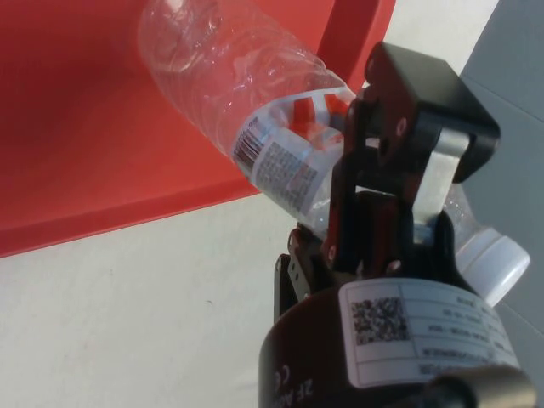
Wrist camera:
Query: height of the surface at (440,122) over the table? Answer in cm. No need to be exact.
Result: 20 cm.
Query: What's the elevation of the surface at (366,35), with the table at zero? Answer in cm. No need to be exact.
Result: 3 cm.
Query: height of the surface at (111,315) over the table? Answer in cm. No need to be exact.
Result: 0 cm.
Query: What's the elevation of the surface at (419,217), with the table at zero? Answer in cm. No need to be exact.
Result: 21 cm.
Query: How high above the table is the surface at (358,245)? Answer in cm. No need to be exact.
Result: 20 cm.
